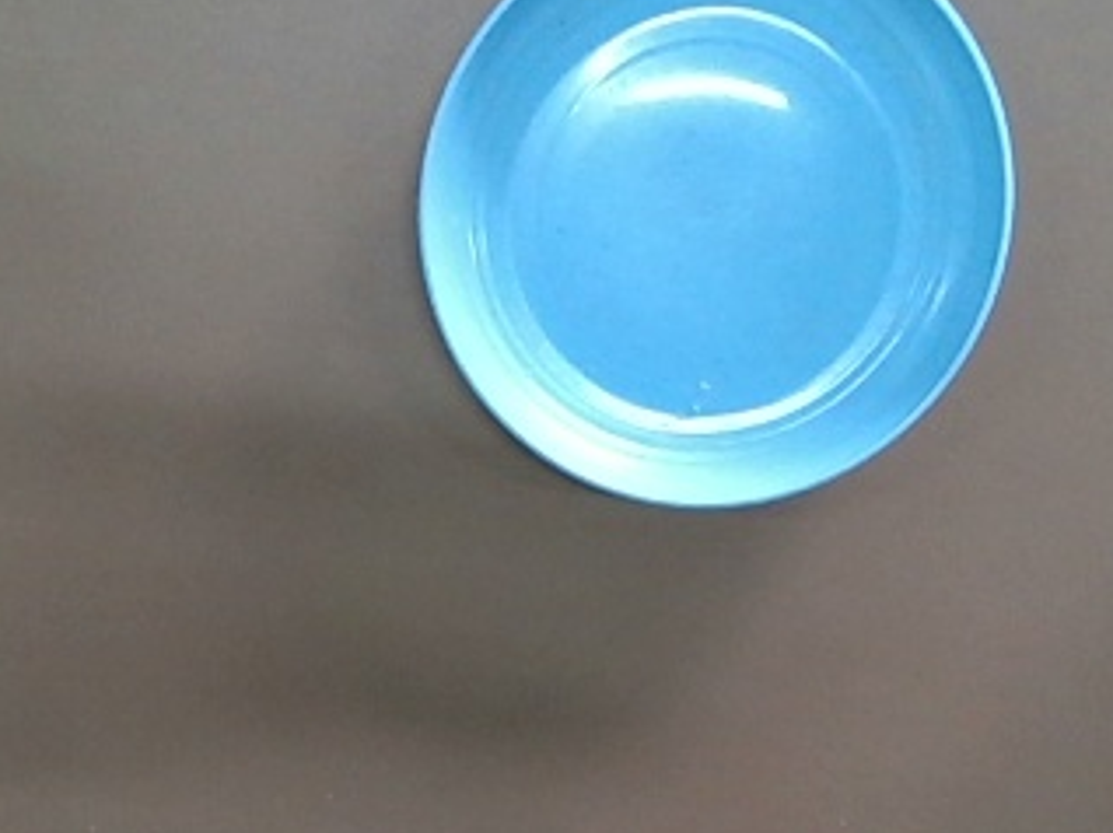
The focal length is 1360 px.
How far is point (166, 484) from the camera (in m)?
0.502
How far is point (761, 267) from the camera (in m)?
0.477
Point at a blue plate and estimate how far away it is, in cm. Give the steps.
Location: (719, 194)
Edge pixels: (421, 203), (1009, 203)
Apparent size = 1009 - 421 = 588 px
Actual size ≈ 19.8 cm
Depth = focal length · actual size / apparent size = 1360 · 19.8 / 588 = 45.8 cm
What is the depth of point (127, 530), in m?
0.507
